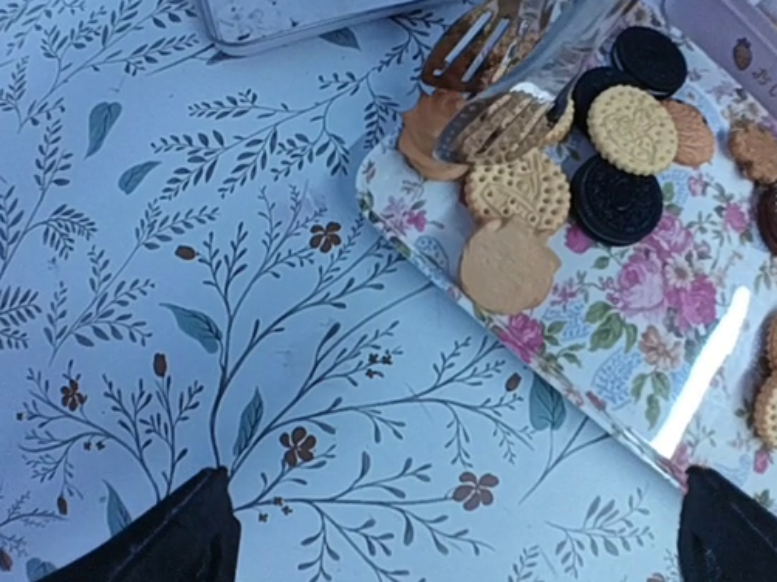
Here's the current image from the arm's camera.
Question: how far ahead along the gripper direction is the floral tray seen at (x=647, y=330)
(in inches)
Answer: 5.2 in.

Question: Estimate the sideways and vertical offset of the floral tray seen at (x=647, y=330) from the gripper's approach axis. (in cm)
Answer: Right by 9.0 cm, then down by 5.3 cm.

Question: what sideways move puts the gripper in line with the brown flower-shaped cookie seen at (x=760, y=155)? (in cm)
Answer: Right by 17.4 cm.

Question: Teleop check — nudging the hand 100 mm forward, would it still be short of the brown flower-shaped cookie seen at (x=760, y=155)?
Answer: Yes.

